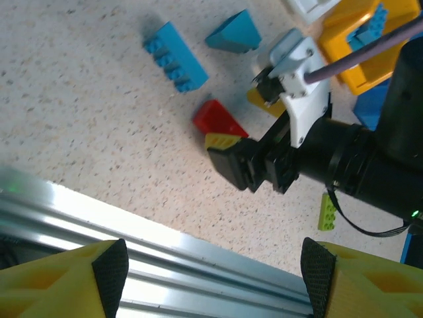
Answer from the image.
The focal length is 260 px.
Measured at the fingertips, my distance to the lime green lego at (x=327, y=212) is 41 cm.
